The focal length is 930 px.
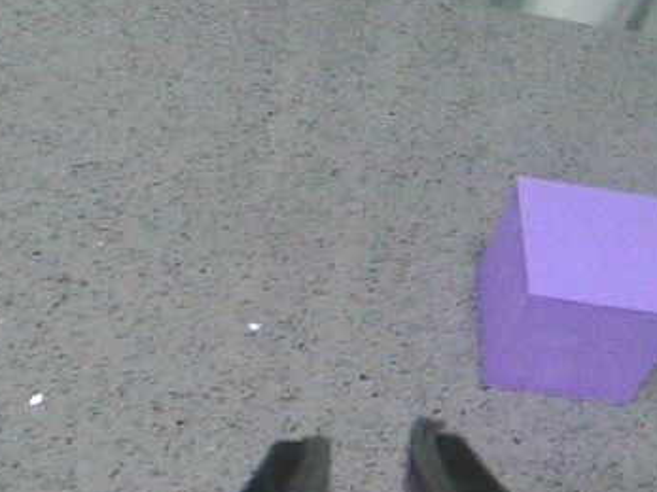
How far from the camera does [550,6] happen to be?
56.4 cm

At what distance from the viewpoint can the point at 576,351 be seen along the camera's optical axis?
34.8 centimetres

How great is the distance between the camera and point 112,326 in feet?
1.195

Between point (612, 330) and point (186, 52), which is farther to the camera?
point (186, 52)

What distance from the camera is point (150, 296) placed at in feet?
1.236

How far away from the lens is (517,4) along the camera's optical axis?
1.908 ft

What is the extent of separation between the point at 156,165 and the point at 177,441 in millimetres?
142

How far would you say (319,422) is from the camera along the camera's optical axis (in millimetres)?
348

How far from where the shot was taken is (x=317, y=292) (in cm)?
39.0

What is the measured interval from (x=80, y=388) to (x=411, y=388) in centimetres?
12.5

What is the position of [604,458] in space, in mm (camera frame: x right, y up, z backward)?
(107, -83, -355)

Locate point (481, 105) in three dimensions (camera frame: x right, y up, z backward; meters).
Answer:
(0.081, 0.075, -0.492)

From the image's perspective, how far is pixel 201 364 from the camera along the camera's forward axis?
358mm

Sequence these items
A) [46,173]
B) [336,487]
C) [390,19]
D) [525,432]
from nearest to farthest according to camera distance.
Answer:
[336,487] → [525,432] → [46,173] → [390,19]

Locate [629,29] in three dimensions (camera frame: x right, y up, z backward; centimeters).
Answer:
(19.2, 13.8, -59.1)

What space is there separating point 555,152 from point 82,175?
23.3 cm

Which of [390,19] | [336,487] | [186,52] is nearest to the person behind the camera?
[336,487]

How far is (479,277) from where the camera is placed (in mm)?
402

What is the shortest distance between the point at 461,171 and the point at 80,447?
22.5 centimetres

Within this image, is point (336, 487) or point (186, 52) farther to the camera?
point (186, 52)

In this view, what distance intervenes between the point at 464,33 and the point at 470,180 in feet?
0.397

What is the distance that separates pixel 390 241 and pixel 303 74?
11.8 cm

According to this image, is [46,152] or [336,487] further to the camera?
[46,152]
